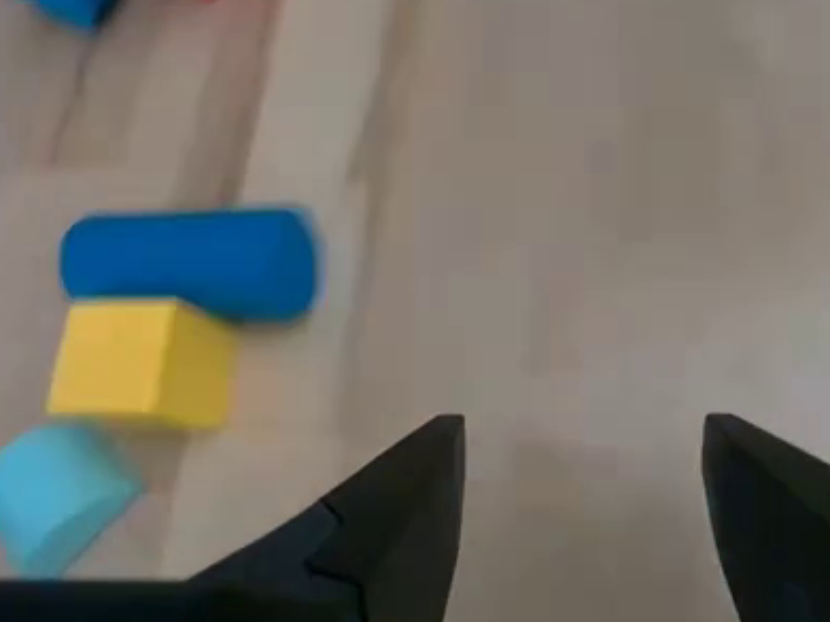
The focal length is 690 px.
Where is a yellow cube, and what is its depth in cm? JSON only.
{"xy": [141, 361], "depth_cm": 16.7}
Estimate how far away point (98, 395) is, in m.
0.166
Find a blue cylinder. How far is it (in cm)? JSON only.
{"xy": [189, 266], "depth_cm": 17.5}
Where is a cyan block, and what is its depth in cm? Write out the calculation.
Position in the image: (54, 493)
Opposite edges: (6, 447), (98, 538)
Size in the image = √((98 − 6)² + (538 − 447)²) = 129 px
Actual size ≈ 3.4 cm
Depth = focal length × actual size / size in the image = 690 × 3.4 / 129 = 18.2 cm
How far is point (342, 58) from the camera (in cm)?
22.2
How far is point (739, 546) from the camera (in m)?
0.091
